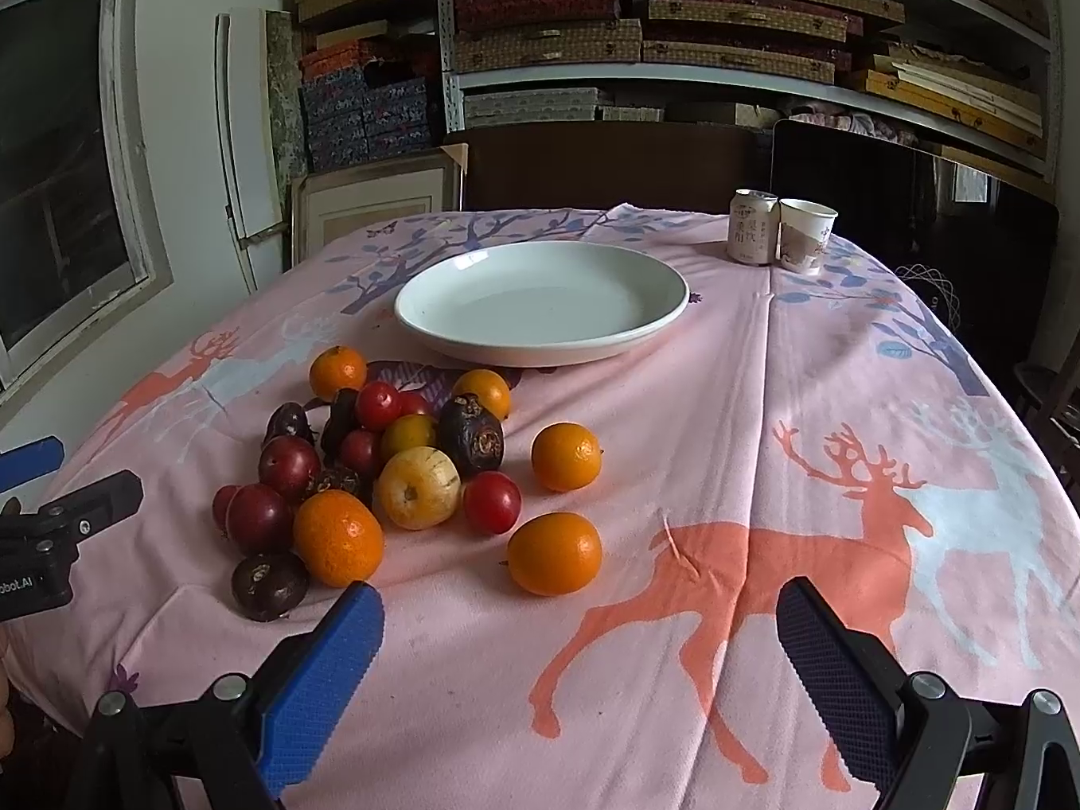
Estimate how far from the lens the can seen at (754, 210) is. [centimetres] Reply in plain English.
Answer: The camera is separated from the can seen at (754, 210) by 52 centimetres.
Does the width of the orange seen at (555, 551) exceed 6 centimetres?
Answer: no
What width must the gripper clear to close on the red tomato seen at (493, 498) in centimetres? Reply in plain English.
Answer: The red tomato seen at (493, 498) is roughly 3 centimetres across.
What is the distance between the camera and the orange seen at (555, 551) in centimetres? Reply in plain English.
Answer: In this image, the depth of the orange seen at (555, 551) is roughly 20 centimetres.
